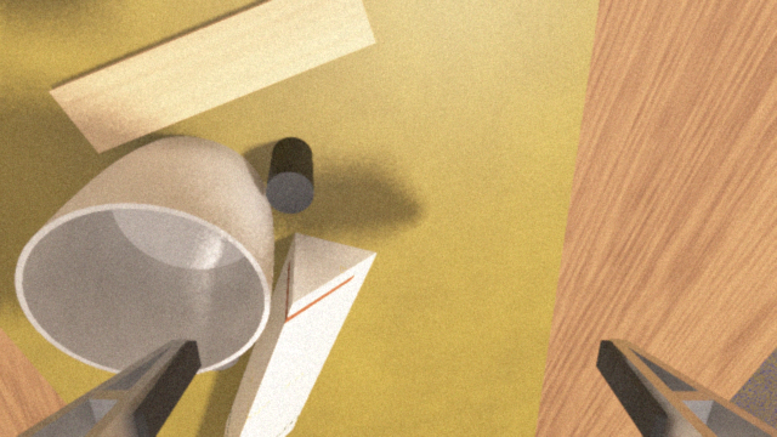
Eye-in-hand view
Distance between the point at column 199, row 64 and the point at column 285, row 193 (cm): 4.6 cm
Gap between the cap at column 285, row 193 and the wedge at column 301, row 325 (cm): 2.8 cm
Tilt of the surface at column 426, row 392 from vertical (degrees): 90 degrees
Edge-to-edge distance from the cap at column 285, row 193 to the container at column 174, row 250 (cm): 0.4 cm
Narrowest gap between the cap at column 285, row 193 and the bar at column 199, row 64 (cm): 2.1 cm
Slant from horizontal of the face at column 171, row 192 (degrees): 90 degrees
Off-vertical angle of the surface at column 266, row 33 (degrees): 90 degrees
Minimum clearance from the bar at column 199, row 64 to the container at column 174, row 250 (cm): 0.3 cm
